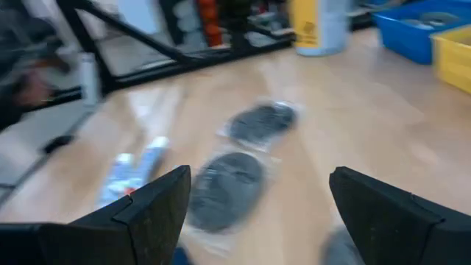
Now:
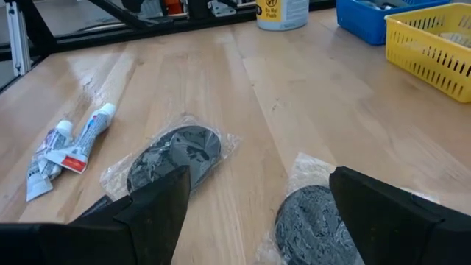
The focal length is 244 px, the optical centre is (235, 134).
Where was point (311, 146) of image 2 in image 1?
hidden
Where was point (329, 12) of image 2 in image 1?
[370, 32]
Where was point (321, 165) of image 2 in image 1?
hidden
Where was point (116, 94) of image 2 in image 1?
[167, 126]
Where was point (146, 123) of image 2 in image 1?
[194, 154]
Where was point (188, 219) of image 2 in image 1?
[235, 251]
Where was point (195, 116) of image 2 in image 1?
[238, 143]
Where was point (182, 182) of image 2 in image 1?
on the gripper
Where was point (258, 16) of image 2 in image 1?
[296, 43]
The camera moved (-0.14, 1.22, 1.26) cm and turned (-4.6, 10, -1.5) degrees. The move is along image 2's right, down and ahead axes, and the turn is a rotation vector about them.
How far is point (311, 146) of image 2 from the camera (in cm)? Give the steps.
Same point in image 1: hidden, so can't triangulate
Depth by eye ~ 22.4 cm
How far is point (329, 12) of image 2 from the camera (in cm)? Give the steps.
Same point in image 1: (370, 32)
Lens distortion: small
Without the rotation = (370, 32) rotated by (4.6, -10, 1.5) degrees = (325, 20)
Disparity in y = 20 - 12 = 8 px, too small to triangulate
Depth by eye ~ 53.7 cm
